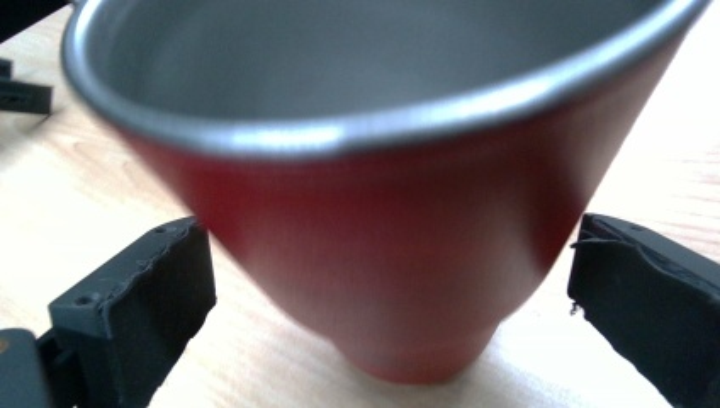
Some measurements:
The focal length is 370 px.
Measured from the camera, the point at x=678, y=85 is 7.9 inches away.
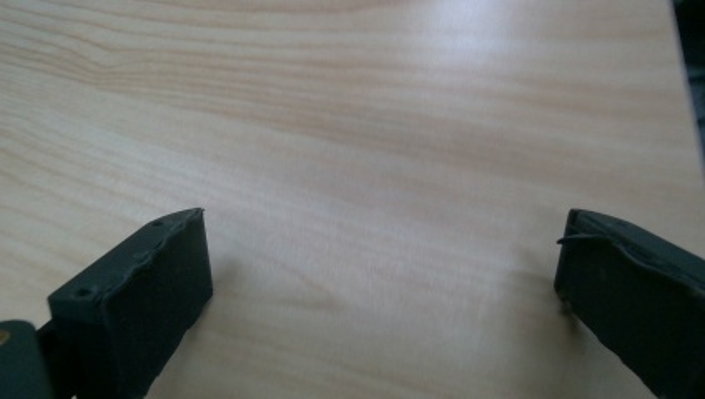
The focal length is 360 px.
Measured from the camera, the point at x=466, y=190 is 4.3 inches away.
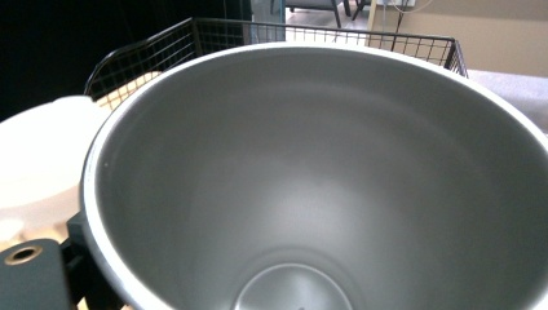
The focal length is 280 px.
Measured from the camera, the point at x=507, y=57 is 50.5 inches away.
